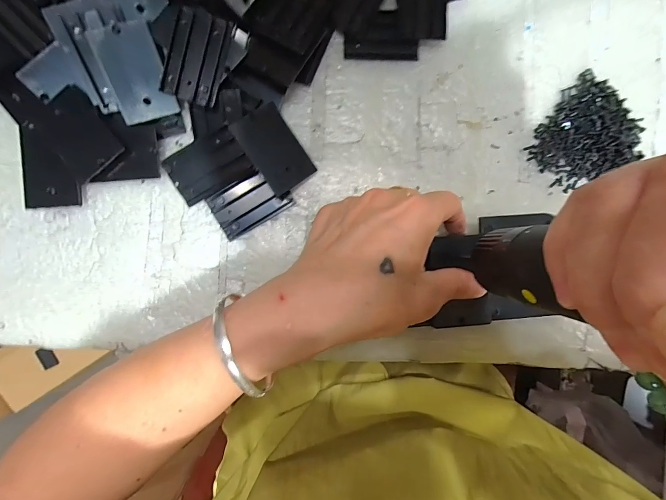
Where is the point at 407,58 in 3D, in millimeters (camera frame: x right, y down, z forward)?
(55, -141, 239)

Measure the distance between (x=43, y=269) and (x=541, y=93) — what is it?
381mm

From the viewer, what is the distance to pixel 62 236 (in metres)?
0.228

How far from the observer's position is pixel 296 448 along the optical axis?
0.241 m

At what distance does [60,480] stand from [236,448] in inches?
7.35

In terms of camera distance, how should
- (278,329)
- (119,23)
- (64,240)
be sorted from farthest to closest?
(64,240), (119,23), (278,329)

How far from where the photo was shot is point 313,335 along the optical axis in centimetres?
15.4

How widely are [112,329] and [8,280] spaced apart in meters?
0.078

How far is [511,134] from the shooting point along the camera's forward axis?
246 millimetres

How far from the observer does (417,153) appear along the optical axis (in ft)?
0.796

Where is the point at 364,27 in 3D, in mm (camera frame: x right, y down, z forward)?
(23, -160, 233)

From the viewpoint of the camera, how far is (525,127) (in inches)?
9.72

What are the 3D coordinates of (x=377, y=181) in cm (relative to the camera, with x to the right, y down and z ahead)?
(3.2, -5.0, 24.0)

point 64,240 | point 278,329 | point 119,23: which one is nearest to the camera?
point 278,329

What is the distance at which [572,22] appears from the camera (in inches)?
9.71

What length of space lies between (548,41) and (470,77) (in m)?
0.066

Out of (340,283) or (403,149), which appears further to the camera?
(403,149)

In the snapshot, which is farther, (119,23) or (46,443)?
(119,23)

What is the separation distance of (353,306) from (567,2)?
0.938 ft

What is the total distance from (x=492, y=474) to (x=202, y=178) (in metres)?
0.246

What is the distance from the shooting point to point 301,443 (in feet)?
0.805

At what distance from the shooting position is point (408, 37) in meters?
0.238
